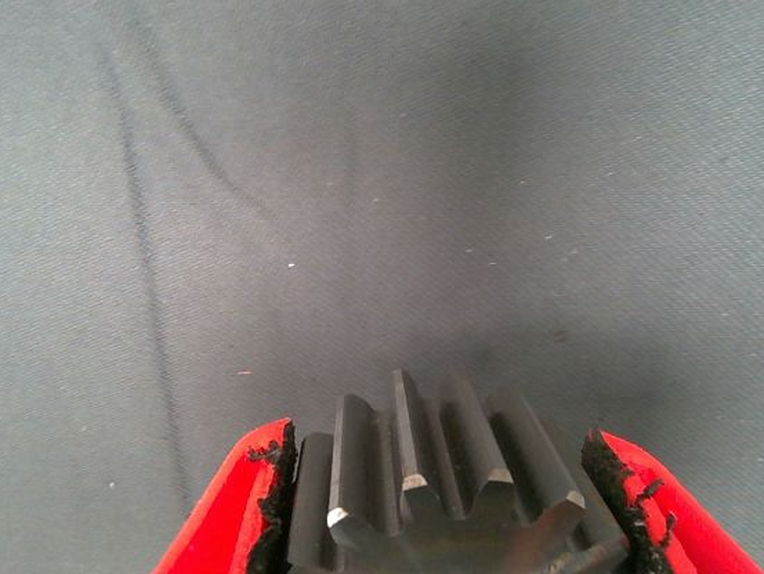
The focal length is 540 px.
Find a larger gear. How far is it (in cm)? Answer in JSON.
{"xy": [446, 523], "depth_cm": 6.6}
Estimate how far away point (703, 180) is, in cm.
11.3
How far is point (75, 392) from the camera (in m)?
0.13
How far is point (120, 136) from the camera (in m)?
0.11
